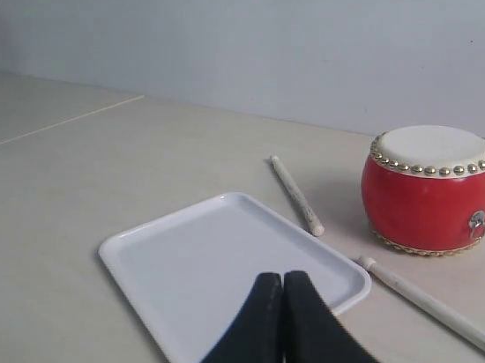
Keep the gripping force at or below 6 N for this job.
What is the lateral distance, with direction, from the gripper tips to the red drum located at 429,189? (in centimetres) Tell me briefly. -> Something like 14.7 cm to the right.
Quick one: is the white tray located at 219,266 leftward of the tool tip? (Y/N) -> Y
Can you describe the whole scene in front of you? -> A shallow white tray with rounded corners lies on a pale beige surface. To its right is a red drum with a cream top, and two pale sticks lie near the drum. Dark gripper fingers reach in from the bottom of the view.
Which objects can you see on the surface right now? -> White tray, red drum, two pale sticks
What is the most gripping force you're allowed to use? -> 6 N
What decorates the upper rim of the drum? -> A row of round, shiny metallic studs runs around it.
